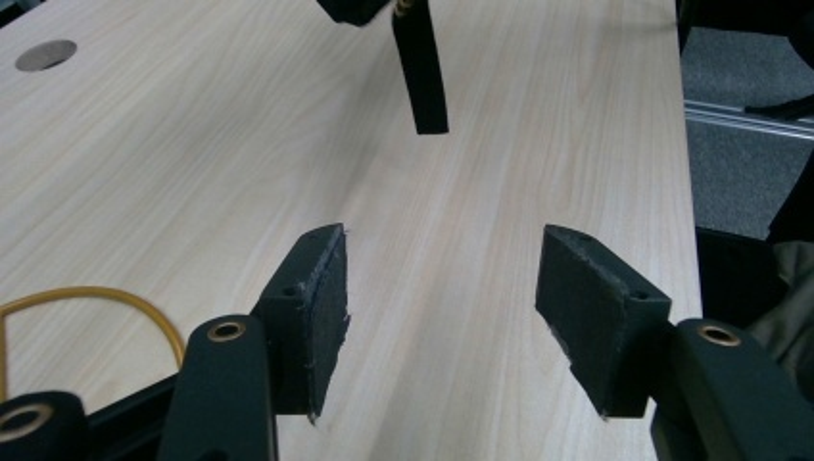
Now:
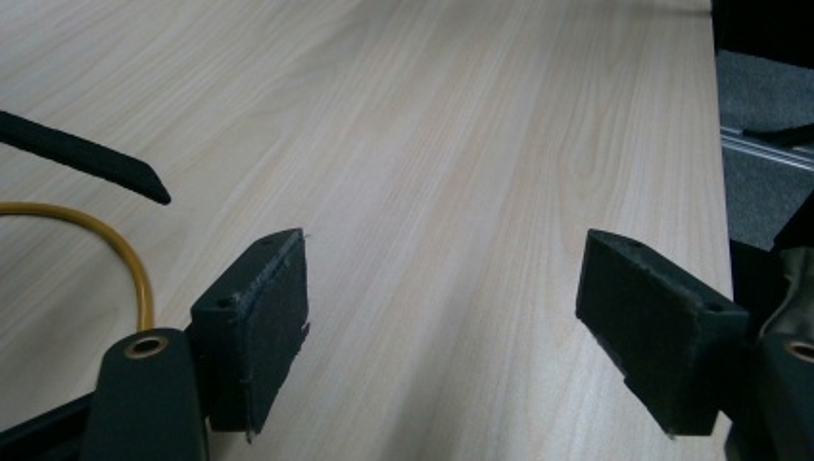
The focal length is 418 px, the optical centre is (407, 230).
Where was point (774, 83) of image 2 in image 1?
[773, 55]
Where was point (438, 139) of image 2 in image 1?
[427, 187]
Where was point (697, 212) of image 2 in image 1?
[668, 234]
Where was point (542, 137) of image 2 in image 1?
[521, 175]
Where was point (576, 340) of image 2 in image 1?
[561, 368]
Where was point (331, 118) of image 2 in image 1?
[329, 177]
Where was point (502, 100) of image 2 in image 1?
[482, 143]
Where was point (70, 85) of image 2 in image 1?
[98, 171]
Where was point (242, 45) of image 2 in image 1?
[244, 113]
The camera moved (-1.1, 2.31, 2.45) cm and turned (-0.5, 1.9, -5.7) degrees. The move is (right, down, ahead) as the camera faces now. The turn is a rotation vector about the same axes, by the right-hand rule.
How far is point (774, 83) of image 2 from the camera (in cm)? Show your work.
In image 1: (773, 55)
Lens distortion: small
Without the rotation = (773, 55) rotated by (0.5, -1.9, 5.7) degrees = (765, 91)
Disparity in x = 765 − 774 = -9 px, too small to triangulate
Estimated depth ≈ 141.8 cm
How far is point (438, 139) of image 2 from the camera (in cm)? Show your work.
In image 1: (427, 187)
Lens distortion: small
Without the rotation = (427, 187) rotated by (0.5, -1.9, 5.7) degrees = (418, 185)
Disparity in y = 185 − 139 = 46 px
Pixels from centre = 185 − 230 = -45 px
Depth = (focal length × move down − pixels from centre × move ahead) ÷ disparity = (418 × 2.31 − (-45) × 2.45) ÷ 46 = (965.58 − (-110.25)) ÷ 46 = 1075.83 ÷ 46 = 23.4 cm
